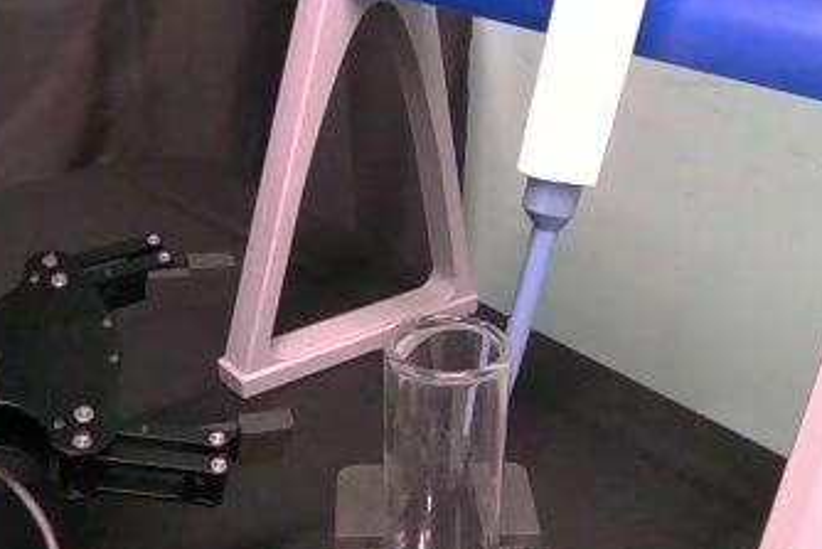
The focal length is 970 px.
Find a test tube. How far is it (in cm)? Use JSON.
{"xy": [444, 439], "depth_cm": 13.7}
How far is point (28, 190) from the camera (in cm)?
73.8
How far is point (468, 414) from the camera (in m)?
0.136
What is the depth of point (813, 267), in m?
0.748
